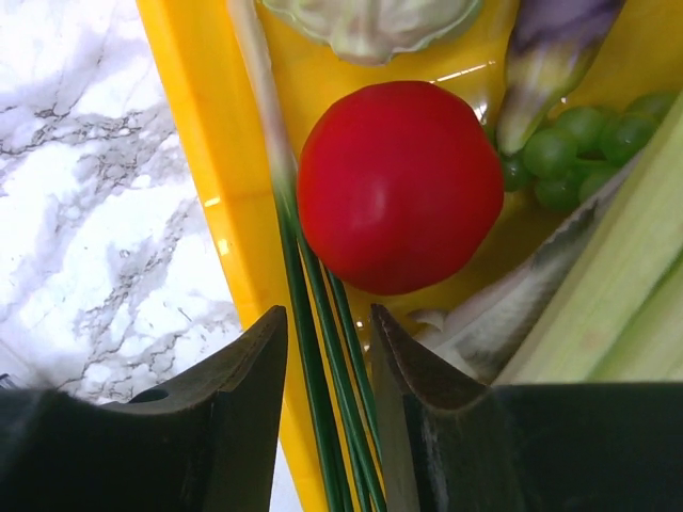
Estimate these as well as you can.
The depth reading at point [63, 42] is 231 millimeters.
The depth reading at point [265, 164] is 190 millimeters.
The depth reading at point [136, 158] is 236 millimeters.
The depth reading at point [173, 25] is 153 millimeters.
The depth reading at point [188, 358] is 259 millimeters.
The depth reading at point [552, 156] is 154 millimeters.
